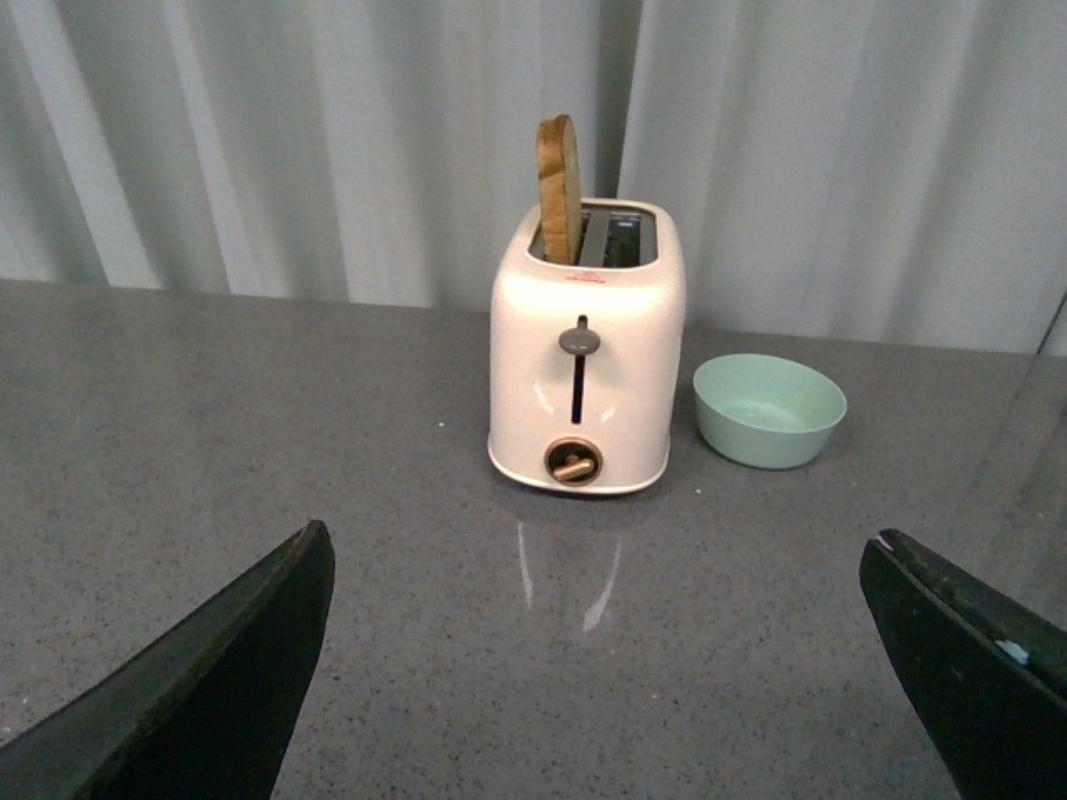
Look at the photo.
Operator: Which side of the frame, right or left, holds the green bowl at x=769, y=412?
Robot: Right
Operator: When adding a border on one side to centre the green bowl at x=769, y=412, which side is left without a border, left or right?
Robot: Left
